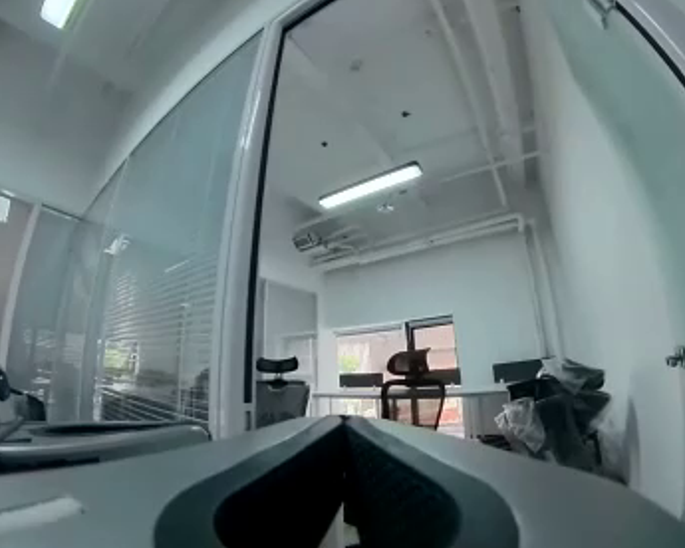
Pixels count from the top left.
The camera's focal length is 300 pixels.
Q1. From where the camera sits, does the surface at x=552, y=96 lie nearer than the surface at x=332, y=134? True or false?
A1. True

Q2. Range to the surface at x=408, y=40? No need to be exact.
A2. 7 feet

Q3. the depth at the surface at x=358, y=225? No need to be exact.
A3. 17 feet

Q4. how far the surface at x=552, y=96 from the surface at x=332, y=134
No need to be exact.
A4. 8 feet

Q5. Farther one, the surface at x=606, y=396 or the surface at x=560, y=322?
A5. The surface at x=560, y=322

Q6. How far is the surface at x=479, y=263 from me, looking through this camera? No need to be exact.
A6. 14 feet

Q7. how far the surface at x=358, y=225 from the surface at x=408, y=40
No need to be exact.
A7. 10 feet

